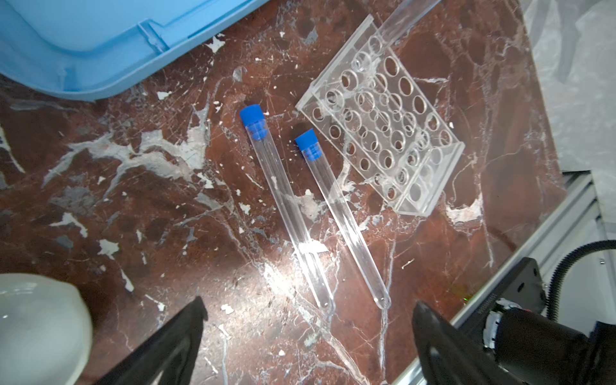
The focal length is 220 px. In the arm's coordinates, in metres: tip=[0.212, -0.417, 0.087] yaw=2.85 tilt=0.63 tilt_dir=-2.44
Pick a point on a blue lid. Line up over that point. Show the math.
Blue lid: pixel (306, 141)
Where the gripper would land: (267, 268)
Error right in the picture: about 0.027 m
Error up in the picture: about 0.092 m
Picture right, in the arm's axes = (cos(yaw), sin(yaw)) = (cos(2.85), sin(2.85)) = (-0.958, 0.287)
Picture up, in the arm's axes = (-sin(yaw), cos(yaw)) = (-0.287, -0.958)
Move = error right * picture right + error up * picture up = 0.027 * (-0.958, 0.287) + 0.092 * (-0.287, -0.958) = (-0.052, -0.080) m
Goal = tip + move = (0.212, -0.417) + (-0.052, -0.080) = (0.160, -0.497) m
Length of the move = sqrt((-0.052)^2 + (-0.080)^2) = 0.095 m
Lined up to begin with (within 0.02 m)? 0.095 >= 0.02, so no
